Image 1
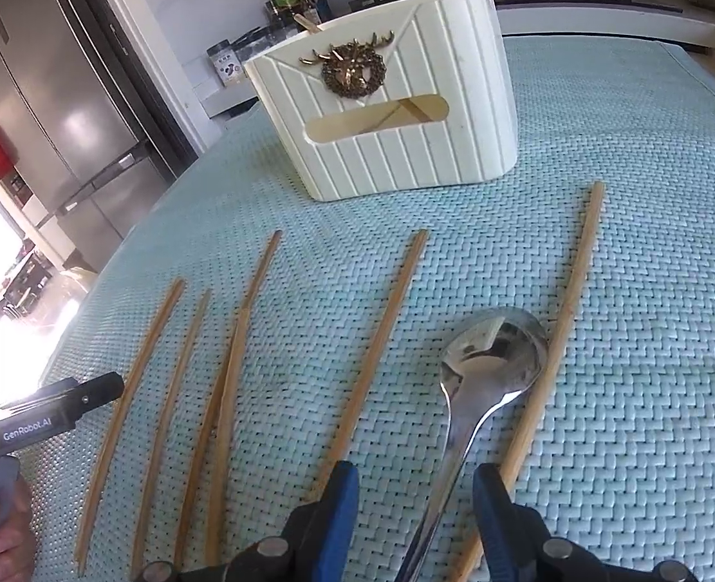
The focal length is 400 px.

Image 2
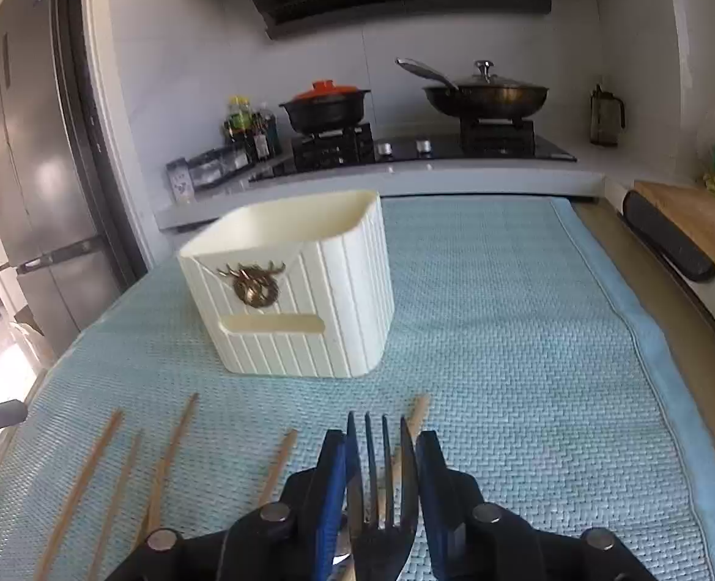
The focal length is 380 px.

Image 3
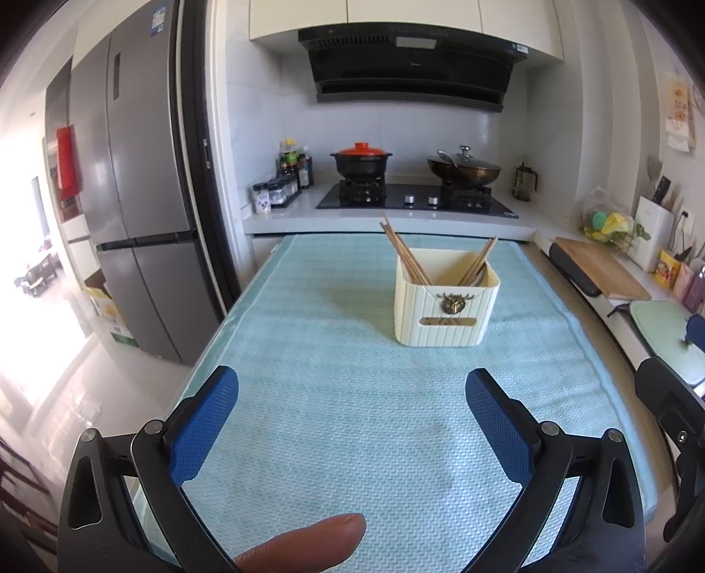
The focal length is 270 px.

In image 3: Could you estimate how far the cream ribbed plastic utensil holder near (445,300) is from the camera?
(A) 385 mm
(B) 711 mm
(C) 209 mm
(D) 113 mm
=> (A) 385 mm
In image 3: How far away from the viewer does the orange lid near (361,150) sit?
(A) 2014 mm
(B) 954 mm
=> (B) 954 mm
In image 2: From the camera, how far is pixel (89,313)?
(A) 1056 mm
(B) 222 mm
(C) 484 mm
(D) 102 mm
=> (A) 1056 mm
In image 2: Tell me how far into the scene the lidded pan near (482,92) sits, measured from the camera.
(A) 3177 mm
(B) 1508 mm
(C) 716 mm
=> (C) 716 mm
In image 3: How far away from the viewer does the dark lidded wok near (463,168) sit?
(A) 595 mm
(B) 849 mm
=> (B) 849 mm
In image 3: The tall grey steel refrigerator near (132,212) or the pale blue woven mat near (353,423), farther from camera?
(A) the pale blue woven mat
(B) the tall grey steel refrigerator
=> (B) the tall grey steel refrigerator
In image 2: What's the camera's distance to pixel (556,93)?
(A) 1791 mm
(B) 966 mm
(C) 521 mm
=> (B) 966 mm
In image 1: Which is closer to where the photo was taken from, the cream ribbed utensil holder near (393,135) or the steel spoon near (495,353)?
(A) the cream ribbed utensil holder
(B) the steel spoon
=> (B) the steel spoon
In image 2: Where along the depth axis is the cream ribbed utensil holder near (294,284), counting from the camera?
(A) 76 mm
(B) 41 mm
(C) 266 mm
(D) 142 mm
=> (C) 266 mm
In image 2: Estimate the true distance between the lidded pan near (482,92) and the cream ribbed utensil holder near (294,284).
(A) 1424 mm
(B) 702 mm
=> (B) 702 mm
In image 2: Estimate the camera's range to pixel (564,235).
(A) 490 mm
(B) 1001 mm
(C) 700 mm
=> (A) 490 mm
